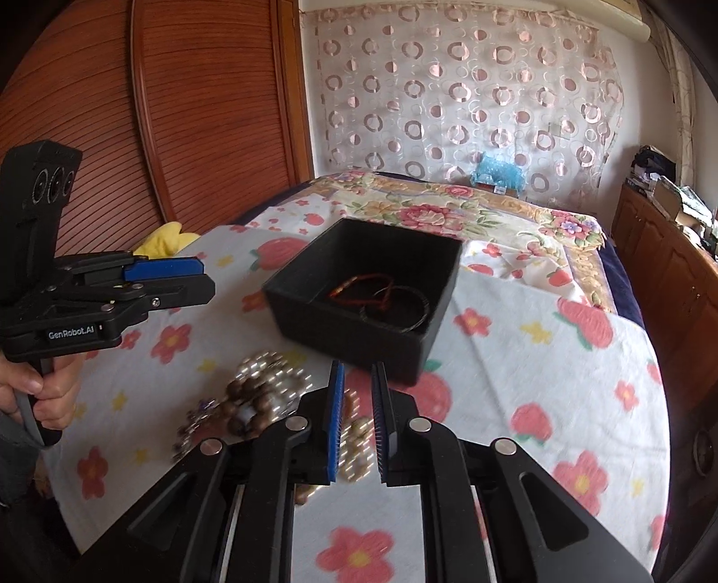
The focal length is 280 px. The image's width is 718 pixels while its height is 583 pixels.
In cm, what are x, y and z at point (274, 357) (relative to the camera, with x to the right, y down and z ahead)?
(-6.7, 4.5, 21.4)

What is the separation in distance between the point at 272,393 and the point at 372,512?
102 millimetres

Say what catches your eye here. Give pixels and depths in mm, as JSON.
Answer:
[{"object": "wooden wardrobe", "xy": [180, 111], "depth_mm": 621}]

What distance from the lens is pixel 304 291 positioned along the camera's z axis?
0.251 meters

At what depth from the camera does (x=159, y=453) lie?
5.94 inches

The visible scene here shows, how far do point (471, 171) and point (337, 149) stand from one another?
1084 millimetres

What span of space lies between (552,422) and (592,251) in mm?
1060

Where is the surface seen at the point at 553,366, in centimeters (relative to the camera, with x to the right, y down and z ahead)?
(16.6, 5.5, 18.8)

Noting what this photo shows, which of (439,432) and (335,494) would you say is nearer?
(439,432)

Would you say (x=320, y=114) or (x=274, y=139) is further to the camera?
(x=320, y=114)

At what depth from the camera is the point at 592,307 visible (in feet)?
0.755

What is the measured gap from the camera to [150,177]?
65.3 centimetres

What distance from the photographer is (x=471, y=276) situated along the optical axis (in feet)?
0.933

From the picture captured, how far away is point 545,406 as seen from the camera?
0.534 feet

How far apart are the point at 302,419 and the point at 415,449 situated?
0.115 ft

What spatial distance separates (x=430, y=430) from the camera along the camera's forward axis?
7.2cm

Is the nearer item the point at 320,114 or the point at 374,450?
the point at 374,450

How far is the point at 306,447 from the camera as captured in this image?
2.81 inches
